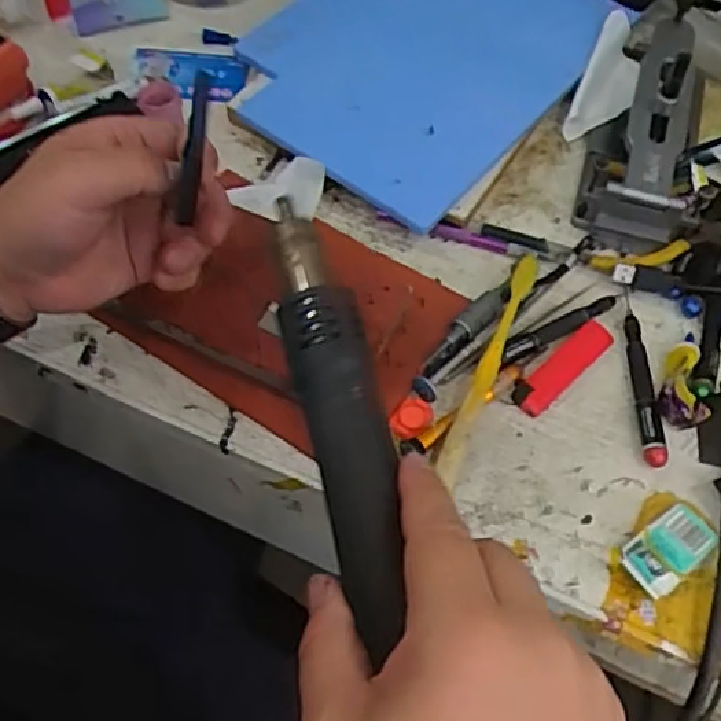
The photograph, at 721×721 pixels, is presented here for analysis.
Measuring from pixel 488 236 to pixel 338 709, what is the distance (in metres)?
0.379

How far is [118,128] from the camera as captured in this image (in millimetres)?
417

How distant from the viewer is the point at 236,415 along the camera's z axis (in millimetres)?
472

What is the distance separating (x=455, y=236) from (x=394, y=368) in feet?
0.402

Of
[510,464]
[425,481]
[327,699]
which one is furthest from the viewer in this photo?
[510,464]

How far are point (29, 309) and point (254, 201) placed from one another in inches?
6.69

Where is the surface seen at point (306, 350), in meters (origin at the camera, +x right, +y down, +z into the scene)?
(-0.022, -0.004, 0.321)

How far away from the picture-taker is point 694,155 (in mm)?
572

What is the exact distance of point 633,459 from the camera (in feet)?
1.540

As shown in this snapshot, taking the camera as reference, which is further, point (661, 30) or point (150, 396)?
point (661, 30)

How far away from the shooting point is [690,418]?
0.468m

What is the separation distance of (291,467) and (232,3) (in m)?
0.447

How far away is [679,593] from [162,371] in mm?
323

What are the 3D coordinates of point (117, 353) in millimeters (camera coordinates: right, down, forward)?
(-151, -4, 491)

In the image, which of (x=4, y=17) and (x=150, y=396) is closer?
(x=150, y=396)

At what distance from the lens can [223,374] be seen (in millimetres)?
479

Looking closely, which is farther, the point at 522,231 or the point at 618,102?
the point at 618,102

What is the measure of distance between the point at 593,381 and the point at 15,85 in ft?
1.545

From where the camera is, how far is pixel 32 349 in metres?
0.487

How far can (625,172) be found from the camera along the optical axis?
1.795 ft

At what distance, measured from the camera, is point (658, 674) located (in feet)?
1.801

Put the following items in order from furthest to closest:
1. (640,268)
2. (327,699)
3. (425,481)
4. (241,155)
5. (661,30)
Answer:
(661,30)
(241,155)
(640,268)
(425,481)
(327,699)

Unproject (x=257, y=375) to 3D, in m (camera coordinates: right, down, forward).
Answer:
(-0.061, 0.009, 0.472)
